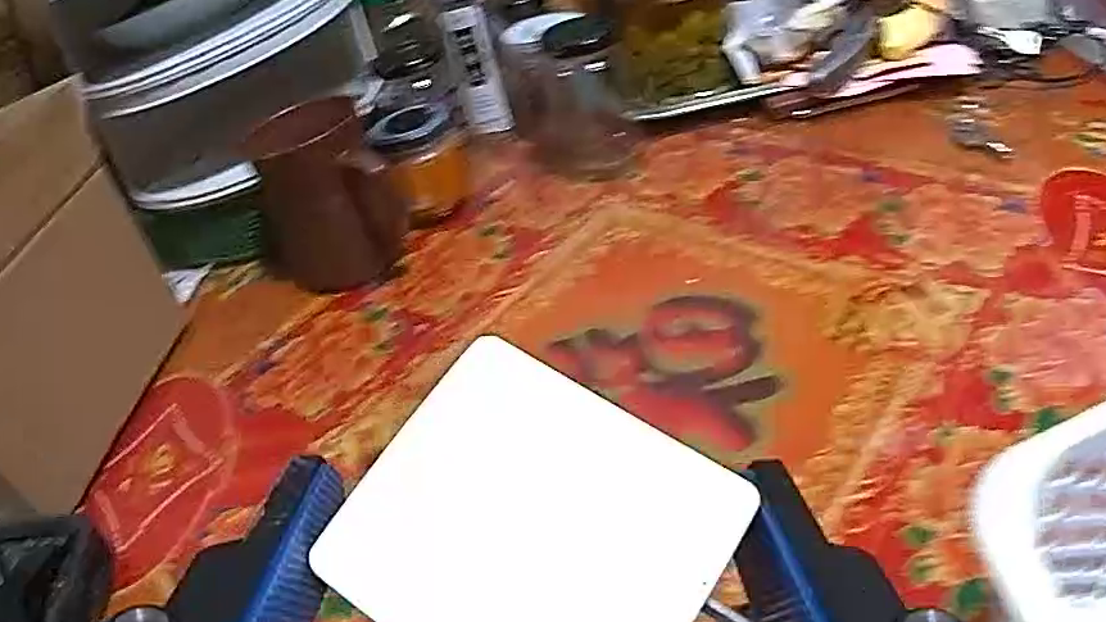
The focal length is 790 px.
Moving the brown mug away from the photo's centre by pulling: which side is the puller on, left or right?
left
A puck slides from the white perforated basket @ (1102, 549) horizontally toward the right border of the image. Will it go over the image's central vertical line?
no
